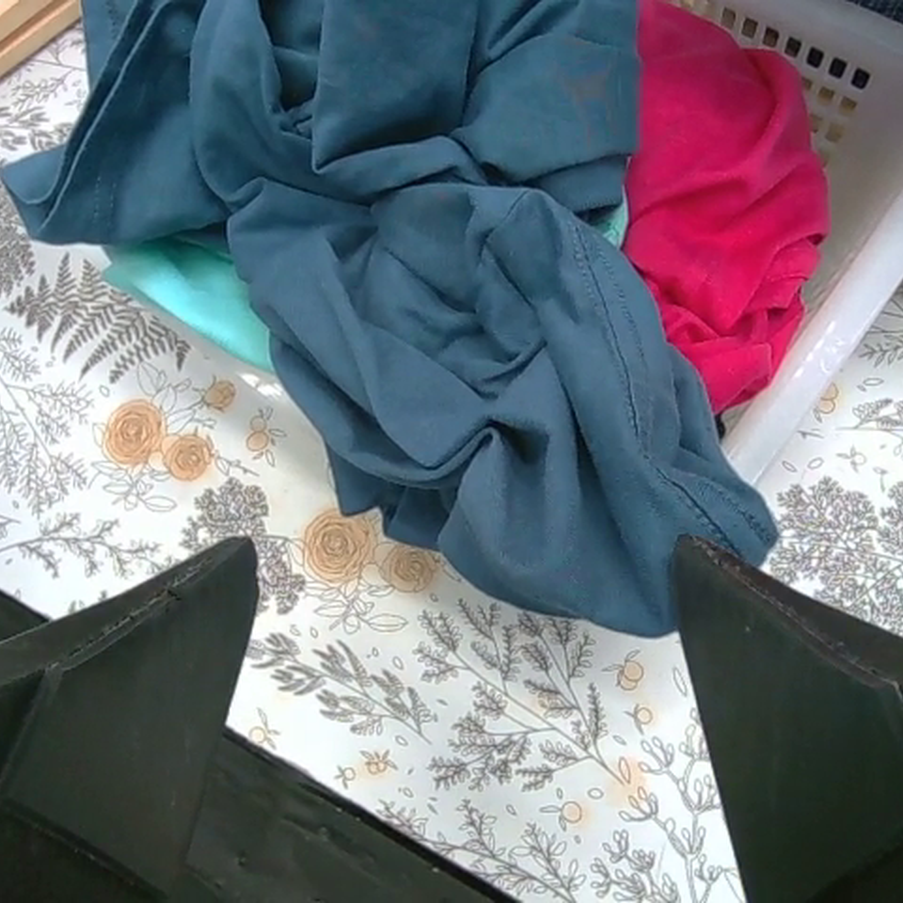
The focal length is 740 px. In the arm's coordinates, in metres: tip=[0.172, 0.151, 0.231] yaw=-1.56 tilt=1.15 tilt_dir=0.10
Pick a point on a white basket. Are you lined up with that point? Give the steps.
White basket: at (898, 102)
Spot straight below the gripper: (487, 569)
Offset right in the image ≈ 0.148 m
Offset up in the image ≈ 0.191 m
Image right, in the arm's axes = (cos(yaw), sin(yaw)) = (cos(-1.56), sin(-1.56)) = (0.011, -1.000)
Image up, in the arm's axes = (-sin(yaw), cos(yaw)) = (1.000, 0.011)
Move = offset right × image right + offset up × image up = 0.148 × (0.011, -1.000) + 0.191 × (1.000, 0.011) = (0.193, -0.146) m
Target = tip + move = (0.172, 0.151) + (0.193, -0.146) = (0.365, 0.005) m
Distance to move = √(0.193² + (-0.146)²) = 0.242 m
Lined up (within 0.02 m)? 0.242 ≥ 0.02, so no
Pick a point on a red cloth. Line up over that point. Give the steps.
Red cloth: at (727, 177)
Spot straight below the gripper: (487, 569)
Offset right in the image ≈ 0.074 m
Offset up in the image ≈ 0.139 m
Image right, in the arm's axes = (cos(yaw), sin(yaw)) = (cos(-1.56), sin(-1.56)) = (0.011, -1.000)
Image up, in the arm's axes = (-sin(yaw), cos(yaw)) = (1.000, 0.011)
Move = offset right × image right + offset up × image up = 0.074 × (0.011, -1.000) + 0.139 × (1.000, 0.011) = (0.140, -0.072) m
Target = tip + move = (0.172, 0.151) + (0.140, -0.072) = (0.312, 0.079) m
Distance to move = √(0.140² + (-0.072)²) = 0.157 m
Lined up already (within 0.02 m)? 0.157 ≥ 0.02, so no
